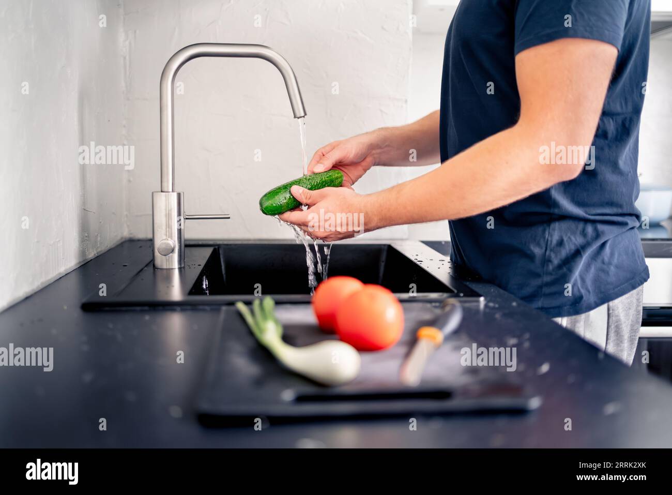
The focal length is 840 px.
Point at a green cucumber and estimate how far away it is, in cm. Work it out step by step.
Location: (285, 196)
Opposite edges: (259, 208), (342, 172)
Apparent span = √((342 - 259)² + (208 - 172)²) = 90 px
Physical span ≈ 13.5 cm
Depth = focal length · physical span / apparent span = 840 · 13.5 / 90 = 126.0 cm
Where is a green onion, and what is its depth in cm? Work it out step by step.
Location: (304, 358)
Opposite edges: (235, 306), (354, 378)
Apparent span = √((354 - 235)² + (378 - 306)²) = 139 px
Physical span ≈ 13.1 cm
Depth = focal length · physical span / apparent span = 840 · 13.1 / 139 = 79.2 cm
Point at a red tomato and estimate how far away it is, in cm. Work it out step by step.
Location: (370, 318)
Opposite edges: (336, 329), (403, 310)
Apparent span = √((403 - 336)² + (329 - 310)²) = 70 px
Physical span ≈ 7.1 cm
Depth = focal length · physical span / apparent span = 840 · 7.1 / 70 = 85.2 cm
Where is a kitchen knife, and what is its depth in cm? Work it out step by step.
Location: (430, 342)
Opposite edges: (402, 383), (457, 302)
Apparent span = √((457 - 402)² + (383 - 302)²) = 98 px
Physical span ≈ 10.1 cm
Depth = focal length · physical span / apparent span = 840 · 10.1 / 98 = 86.6 cm
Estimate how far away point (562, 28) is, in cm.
94.5
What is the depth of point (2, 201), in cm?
101.5
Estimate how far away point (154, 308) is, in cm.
103.5
